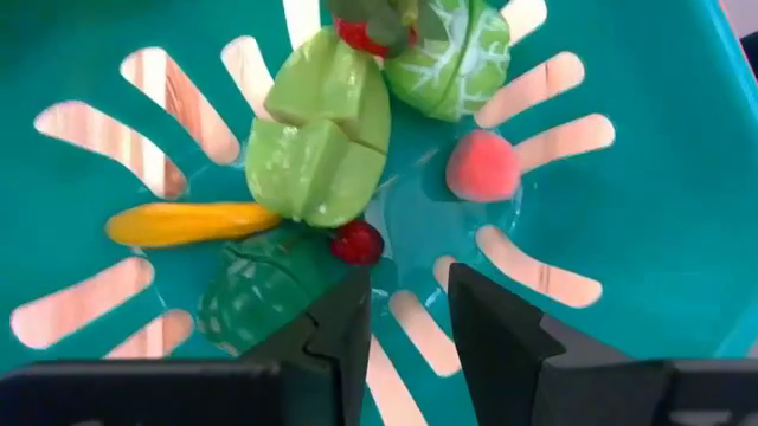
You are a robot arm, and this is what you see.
Q1. Out of the pink fruit at (482, 173) and the small red cherry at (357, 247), which is bigger in real life?
A1. The pink fruit.

Q2. Where the yellow banana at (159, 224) is the reference, is the pink fruit at (482, 173) right or left of it in the photo?
A2. Right.

Q3. On the screen, to get to the small red cherry, which vertical direction does the pink fruit at (482, 173) need to take?
A3. Down.

Q4. Looking at the picture, would you say the small red cherry is left or right of the pink fruit at (482, 173)?
A4. Left.

